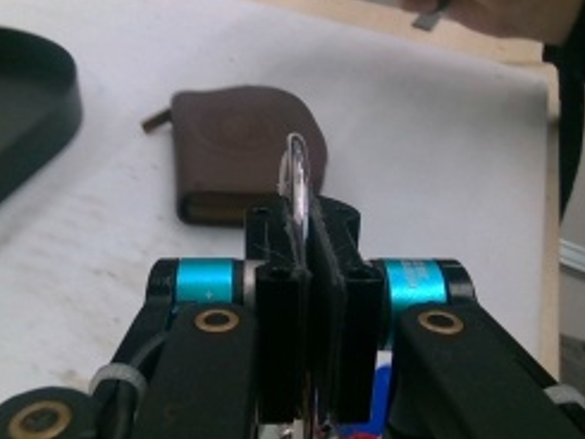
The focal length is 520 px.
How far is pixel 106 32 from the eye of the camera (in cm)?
43.0

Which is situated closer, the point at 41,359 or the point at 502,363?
the point at 502,363

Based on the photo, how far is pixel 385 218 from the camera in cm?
30.1

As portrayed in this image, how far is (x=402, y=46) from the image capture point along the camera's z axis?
0.470 m

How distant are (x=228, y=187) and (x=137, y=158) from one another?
8.3 centimetres

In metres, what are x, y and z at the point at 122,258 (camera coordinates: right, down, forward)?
(-0.086, 0.020, 0.255)

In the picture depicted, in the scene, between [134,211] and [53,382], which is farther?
[134,211]

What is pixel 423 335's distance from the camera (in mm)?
73

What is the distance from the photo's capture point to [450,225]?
0.998ft

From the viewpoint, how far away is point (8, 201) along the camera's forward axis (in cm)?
27.4

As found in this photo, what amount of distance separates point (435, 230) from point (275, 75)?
18.6 centimetres

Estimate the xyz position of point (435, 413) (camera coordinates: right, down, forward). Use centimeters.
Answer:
(1.7, 2.4, 6.4)

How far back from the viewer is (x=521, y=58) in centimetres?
48.3

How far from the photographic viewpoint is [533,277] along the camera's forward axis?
0.927 feet

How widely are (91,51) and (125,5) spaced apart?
9.3 centimetres

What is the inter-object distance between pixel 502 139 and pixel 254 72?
0.620ft

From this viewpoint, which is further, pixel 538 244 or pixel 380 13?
pixel 380 13

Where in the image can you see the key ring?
[294,175]
